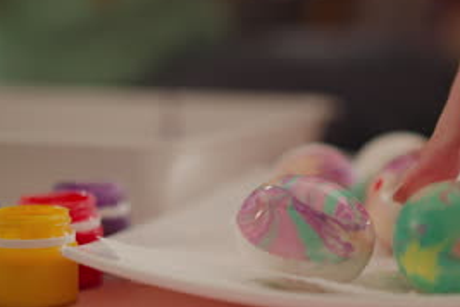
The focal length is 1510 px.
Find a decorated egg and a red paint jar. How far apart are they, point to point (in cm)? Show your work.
Decorated egg: at (305, 228), depth ≈ 57.8 cm
Red paint jar: at (80, 225), depth ≈ 62.6 cm
Difference across the image ≈ 9.5 cm
Depth difference = 62.6 - 57.8 = 4.8 cm
Total distance = √(difference across the image² + depth difference²) = √(9.5² + 4.8²) = 10.6 cm
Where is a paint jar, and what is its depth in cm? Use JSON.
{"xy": [28, 259], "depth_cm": 58.5}
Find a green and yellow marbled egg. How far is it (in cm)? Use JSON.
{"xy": [453, 238], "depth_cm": 55.6}
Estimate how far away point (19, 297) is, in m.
0.586
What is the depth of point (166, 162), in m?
0.803
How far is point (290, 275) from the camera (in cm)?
58.0
